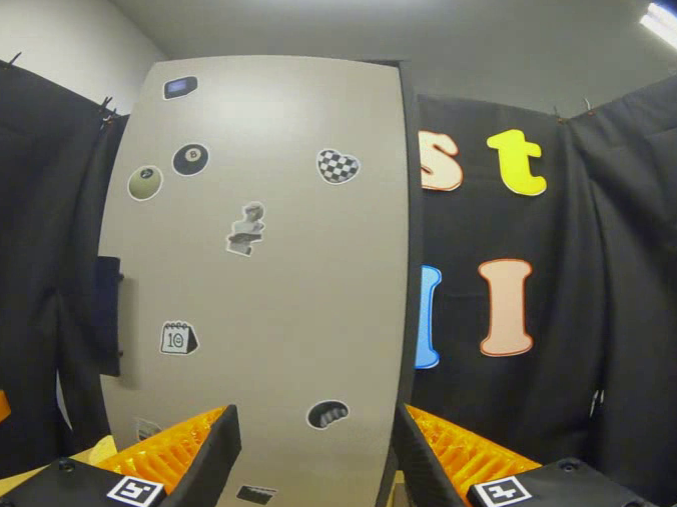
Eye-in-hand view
Which is closer: the point at (x=110, y=222), the point at (x=580, y=278)?
The point at (x=110, y=222)

Which is closer: the point at (x=464, y=254), the point at (x=256, y=230)?
The point at (x=256, y=230)

Which is closer: the point at (x=413, y=469), the point at (x=571, y=159)?
The point at (x=413, y=469)

Check whether the distance from the camera to the point at (x=569, y=195) exceeds 200 centimetres. Answer yes or no.
No

How far would I have to move to get from the point at (x=256, y=230) to the point at (x=569, y=195) in a straight line? Give it in centimeters.
About 100.4 centimetres

Distance, the point at (x=413, y=469) to the point at (x=110, y=222)? Give it in centimeters.
About 38.1 centimetres

Find the distance between the point at (x=464, y=254) and the point at (x=571, y=159). Give it in centimeters.
About 59.5 centimetres

